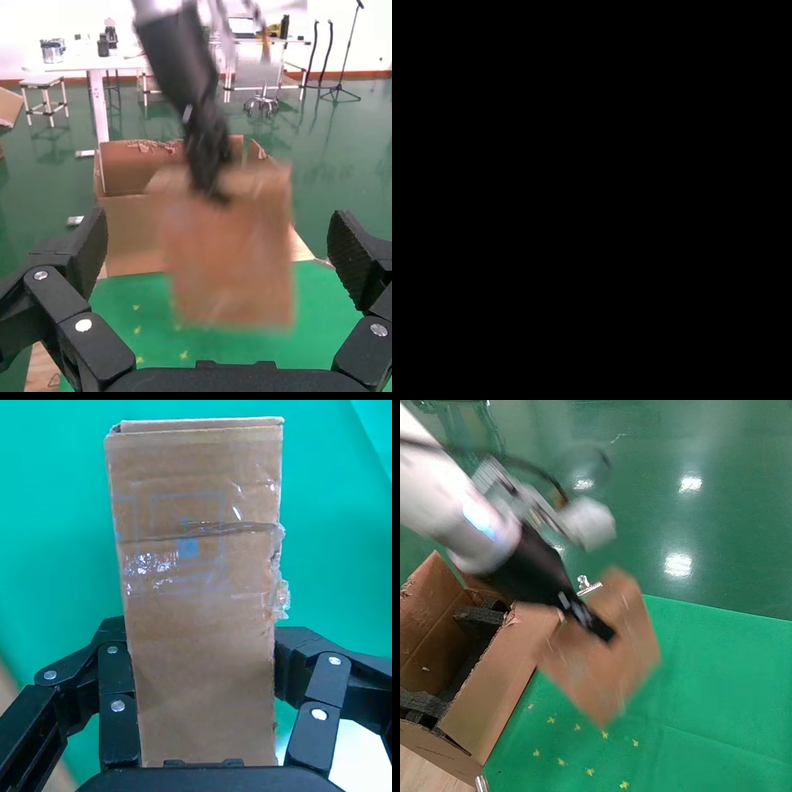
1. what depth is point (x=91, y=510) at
It's about 17.4 in away.
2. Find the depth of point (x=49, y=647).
Roughly 17.6 in.
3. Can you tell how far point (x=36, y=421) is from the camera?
Maybe 16.6 in.
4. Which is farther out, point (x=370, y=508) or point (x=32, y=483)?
Point (x=370, y=508) lies farther out.
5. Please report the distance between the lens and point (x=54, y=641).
17.6 in or so.
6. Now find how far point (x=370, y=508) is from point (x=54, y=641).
approx 17.9 in
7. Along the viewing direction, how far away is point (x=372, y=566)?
The depth is 20.0 in.
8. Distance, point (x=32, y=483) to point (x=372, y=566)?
Somewhere around 18.1 in.
